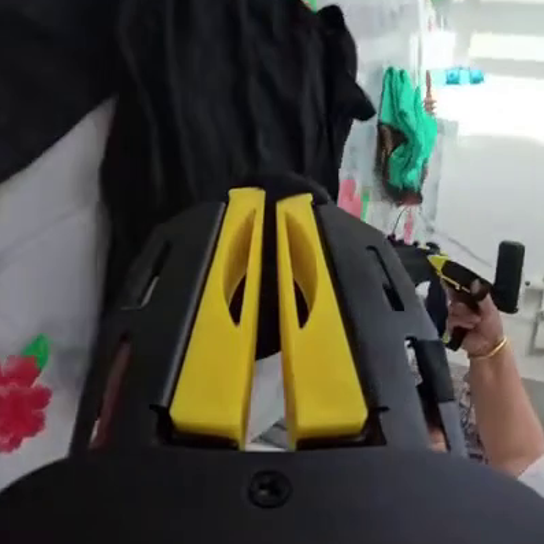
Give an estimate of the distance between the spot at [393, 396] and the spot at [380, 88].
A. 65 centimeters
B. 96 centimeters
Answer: B
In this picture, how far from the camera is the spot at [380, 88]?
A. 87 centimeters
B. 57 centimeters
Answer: A
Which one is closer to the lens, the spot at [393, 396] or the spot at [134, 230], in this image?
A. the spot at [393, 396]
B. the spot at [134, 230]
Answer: A
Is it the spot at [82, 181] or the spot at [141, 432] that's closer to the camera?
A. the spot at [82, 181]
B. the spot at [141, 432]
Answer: B
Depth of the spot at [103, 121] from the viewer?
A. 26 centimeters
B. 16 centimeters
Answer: A
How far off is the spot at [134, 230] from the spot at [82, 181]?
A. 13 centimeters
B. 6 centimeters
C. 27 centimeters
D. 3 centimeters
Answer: B
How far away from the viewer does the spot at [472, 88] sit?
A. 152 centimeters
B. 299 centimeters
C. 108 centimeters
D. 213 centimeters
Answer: A
